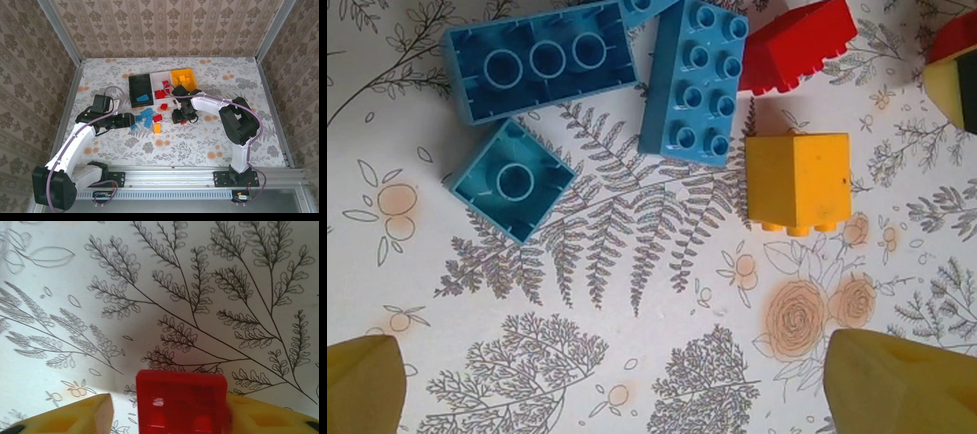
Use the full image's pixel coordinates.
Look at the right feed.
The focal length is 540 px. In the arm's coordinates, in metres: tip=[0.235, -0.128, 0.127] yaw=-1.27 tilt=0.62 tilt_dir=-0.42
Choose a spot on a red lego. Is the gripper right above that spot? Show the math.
Red lego: at (799, 45)
Going straight down, the gripper lands at: (480, 256)
Gap right in the image ≈ 0.125 m
Gap up in the image ≈ 0.081 m
Image right, in the arm's axes = (cos(yaw), sin(yaw)) = (cos(-1.27), sin(-1.27)) = (0.296, -0.955)
Image up, in the arm's axes = (-sin(yaw), cos(yaw)) = (0.955, 0.296)
Move = gap right × image right + gap up × image up = 0.125 × (0.296, -0.955) + 0.081 × (0.955, 0.296) = (0.114, -0.095) m
Goal = tip + move = (0.235, -0.128) + (0.114, -0.095) = (0.349, -0.223) m
Distance to move = √(0.114² + (-0.095)²) = 0.148 m
Lined up (within 0.02 m)? 0.148 ≥ 0.02, so no
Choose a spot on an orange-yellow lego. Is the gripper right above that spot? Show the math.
Orange-yellow lego: at (798, 182)
Going straight down, the gripper lands at: (480, 256)
Gap right in the image ≈ 0.124 m
Gap up in the image ≈ 0.024 m
Image right, in the arm's axes = (cos(yaw), sin(yaw)) = (cos(-1.27), sin(-1.27)) = (0.296, -0.955)
Image up, in the arm's axes = (-sin(yaw), cos(yaw)) = (0.955, 0.296)
Move = gap right × image right + gap up × image up = 0.124 × (0.296, -0.955) + 0.024 × (0.955, 0.296) = (0.060, -0.111) m
Goal = tip + move = (0.235, -0.128) + (0.060, -0.111) = (0.295, -0.239) m
Distance to move = √(0.060² + (-0.111)²) = 0.126 m
Lined up (within 0.02 m)? 0.126 ≥ 0.02, so no
